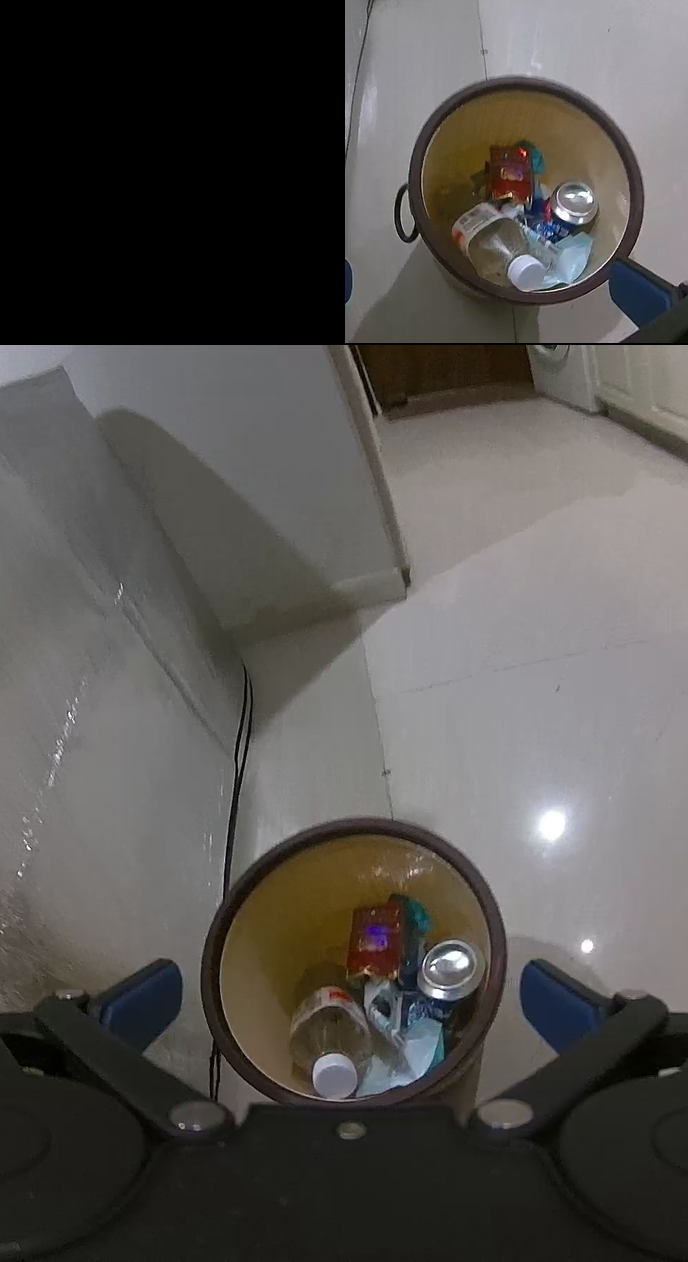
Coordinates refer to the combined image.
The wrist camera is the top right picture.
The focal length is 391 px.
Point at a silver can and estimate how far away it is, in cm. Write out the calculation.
Pixel: (574, 203)
Opposite edges: (550, 204), (598, 204)
Size in the image = 598 - 550 = 48 px
True size ≈ 5.9 cm
Distance = focal length × true size / size in the image = 391 × 5.9 / 48 = 48.1 cm
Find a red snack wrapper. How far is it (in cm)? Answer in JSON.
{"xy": [509, 174], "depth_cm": 49.7}
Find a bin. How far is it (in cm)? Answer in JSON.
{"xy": [631, 165], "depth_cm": 40.4}
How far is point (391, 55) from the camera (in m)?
0.73
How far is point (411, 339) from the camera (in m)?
0.54
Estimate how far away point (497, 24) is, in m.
0.80
